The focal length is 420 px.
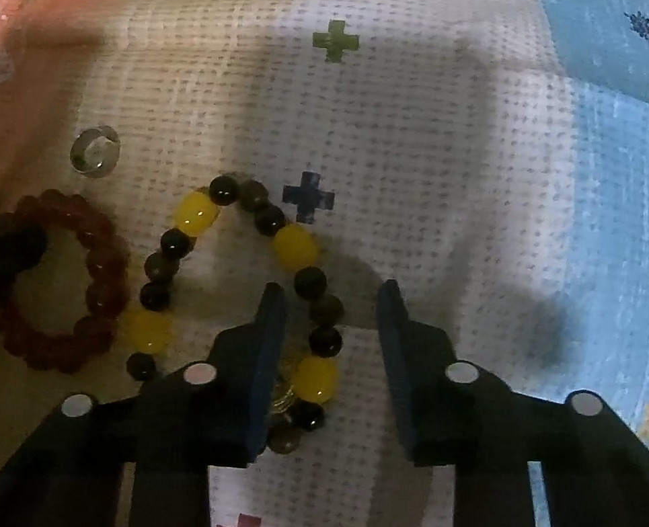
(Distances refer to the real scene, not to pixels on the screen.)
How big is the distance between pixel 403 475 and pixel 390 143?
104mm

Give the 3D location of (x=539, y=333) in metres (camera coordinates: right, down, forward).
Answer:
(0.064, 0.023, 0.113)

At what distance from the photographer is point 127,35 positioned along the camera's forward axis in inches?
5.74

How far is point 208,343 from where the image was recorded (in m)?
0.12

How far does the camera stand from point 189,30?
14.1 centimetres

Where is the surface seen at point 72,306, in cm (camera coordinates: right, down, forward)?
(-9.1, 1.9, 13.0)

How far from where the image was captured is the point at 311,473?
0.12 m

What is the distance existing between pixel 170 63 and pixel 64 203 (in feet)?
0.23

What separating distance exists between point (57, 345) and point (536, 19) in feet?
0.73

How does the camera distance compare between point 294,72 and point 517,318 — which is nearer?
point 517,318

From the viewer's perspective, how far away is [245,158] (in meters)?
0.13

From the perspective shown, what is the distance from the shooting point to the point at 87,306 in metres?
0.13

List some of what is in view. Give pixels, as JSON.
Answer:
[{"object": "red bracelet", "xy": [64, 279]}]

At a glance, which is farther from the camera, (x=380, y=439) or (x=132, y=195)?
(x=132, y=195)

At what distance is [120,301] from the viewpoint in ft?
0.42

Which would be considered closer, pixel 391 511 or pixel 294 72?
pixel 391 511

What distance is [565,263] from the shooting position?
11.4 centimetres

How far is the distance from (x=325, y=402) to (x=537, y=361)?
2.53 inches
